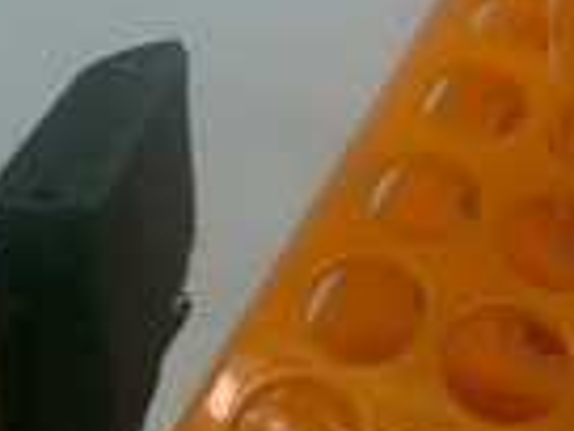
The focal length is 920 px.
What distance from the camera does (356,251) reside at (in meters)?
0.146

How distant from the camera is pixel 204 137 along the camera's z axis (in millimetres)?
232

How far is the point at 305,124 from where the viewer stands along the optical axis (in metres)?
0.229

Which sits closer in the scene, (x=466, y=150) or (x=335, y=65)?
(x=466, y=150)

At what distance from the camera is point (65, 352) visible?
7.7 centimetres

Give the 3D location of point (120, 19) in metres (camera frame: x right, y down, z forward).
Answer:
(-0.048, -0.057, 0.265)

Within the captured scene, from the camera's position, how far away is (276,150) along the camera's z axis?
0.226 m

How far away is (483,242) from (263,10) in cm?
13.6

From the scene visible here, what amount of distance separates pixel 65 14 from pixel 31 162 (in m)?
0.203

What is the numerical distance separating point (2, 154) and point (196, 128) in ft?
0.167

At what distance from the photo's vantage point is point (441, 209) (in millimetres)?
150

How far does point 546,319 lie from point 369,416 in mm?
29

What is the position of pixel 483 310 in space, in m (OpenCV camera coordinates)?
(0.029, 0.014, 0.136)

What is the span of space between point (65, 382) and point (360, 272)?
0.238ft

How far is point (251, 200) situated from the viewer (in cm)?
21.9

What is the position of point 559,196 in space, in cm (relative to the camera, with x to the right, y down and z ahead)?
(4.4, -0.3, 14.4)

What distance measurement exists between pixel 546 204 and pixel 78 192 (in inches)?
3.58

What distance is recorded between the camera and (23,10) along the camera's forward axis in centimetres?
27.5

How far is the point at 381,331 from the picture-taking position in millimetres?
139

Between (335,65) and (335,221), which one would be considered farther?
(335,65)
